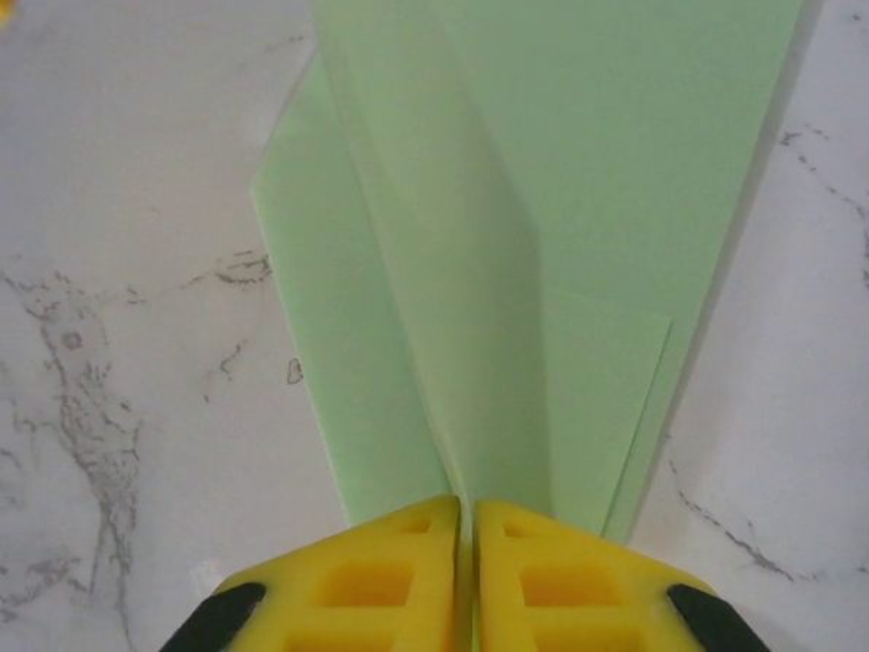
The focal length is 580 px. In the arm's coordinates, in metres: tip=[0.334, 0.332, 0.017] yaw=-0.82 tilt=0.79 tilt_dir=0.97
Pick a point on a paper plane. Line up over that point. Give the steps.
Paper plane: at (583, 171)
Going straight down, the gripper lands at: (474, 527)
Gap right in the picture ≈ 0.022 m
Gap up in the picture ≈ 0.063 m
Picture right, in the arm's axes = (cos(yaw), sin(yaw)) = (cos(-0.82), sin(-0.82)) = (0.682, -0.731)
Picture up, in the arm's axes = (-sin(yaw), cos(yaw)) = (0.731, 0.682)
Move = gap right × picture right + gap up × picture up = 0.022 × (0.682, -0.731) + 0.063 × (0.731, 0.682) = (0.061, 0.027) m
Goal = tip + move = (0.334, 0.332) + (0.061, 0.027) = (0.395, 0.359) m
Distance to move = √(0.061² + 0.027²) = 0.067 m
Lined up already (within 0.02 m)? 0.067 ≥ 0.02, so no
